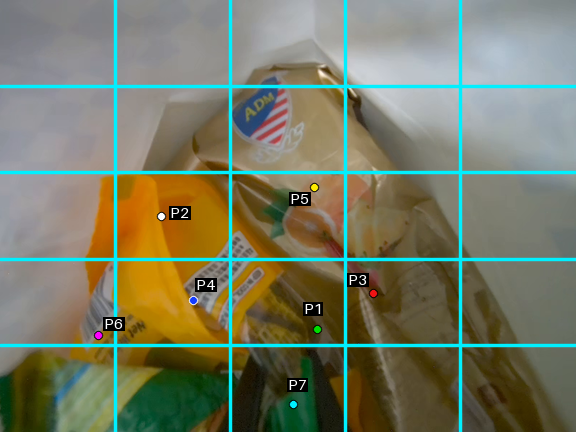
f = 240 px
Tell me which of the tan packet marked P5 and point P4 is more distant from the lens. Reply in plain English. the tan packet marked P5
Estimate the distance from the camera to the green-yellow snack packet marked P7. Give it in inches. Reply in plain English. Depth: 2.5 inches.
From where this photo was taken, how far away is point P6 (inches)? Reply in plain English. Estimated at 3.2 inches.
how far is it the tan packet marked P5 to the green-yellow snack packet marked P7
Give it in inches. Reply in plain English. My estimate is 3.0 inches.
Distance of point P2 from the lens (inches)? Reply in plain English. Point P2 sits about 3.5 inches away.
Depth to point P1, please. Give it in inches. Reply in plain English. 3.5 inches from the camera.
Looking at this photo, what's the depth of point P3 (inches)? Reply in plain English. About 4.0 inches from the camera.
